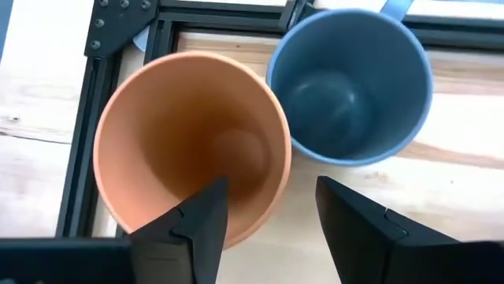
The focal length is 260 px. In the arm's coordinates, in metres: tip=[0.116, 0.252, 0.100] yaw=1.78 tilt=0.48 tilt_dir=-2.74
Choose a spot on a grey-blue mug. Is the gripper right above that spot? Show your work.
Grey-blue mug: pixel (350, 82)
Going straight down, the gripper lands at: (277, 188)
Gap right in the image: about 0.063 m
Gap up in the image: about 0.083 m
Image right, in the arm's axes = (cos(yaw), sin(yaw)) = (cos(1.78), sin(1.78)) = (-0.208, 0.978)
Image up, in the arm's axes = (-sin(yaw), cos(yaw)) = (-0.978, -0.208)
Move = gap right * image right + gap up * image up = 0.063 * (-0.208, 0.978) + 0.083 * (-0.978, -0.208) = (-0.094, 0.044) m
Goal = tip + move = (0.116, 0.252) + (-0.094, 0.044) = (0.022, 0.296) m
Distance to move = sqrt((-0.094)^2 + 0.044^2) = 0.104 m
Lined up (within 0.02 m)? 0.104 >= 0.02, so no
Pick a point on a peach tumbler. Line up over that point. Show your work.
Peach tumbler: pixel (185, 137)
Going straight down, the gripper lands at: (277, 188)
Gap right in the image: about -0.063 m
Gap up in the image: about 0.032 m
Image right, in the arm's axes = (cos(yaw), sin(yaw)) = (cos(1.78), sin(1.78)) = (-0.208, 0.978)
Image up, in the arm's axes = (-sin(yaw), cos(yaw)) = (-0.978, -0.208)
Move = gap right * image right + gap up * image up = -0.063 * (-0.208, 0.978) + 0.032 * (-0.978, -0.208) = (-0.018, -0.068) m
Goal = tip + move = (0.116, 0.252) + (-0.018, -0.068) = (0.098, 0.184) m
Distance to move = sqrt((-0.018)^2 + (-0.068)^2) = 0.070 m
Lined up before moving (within 0.02 m)? 0.070 >= 0.02, so no
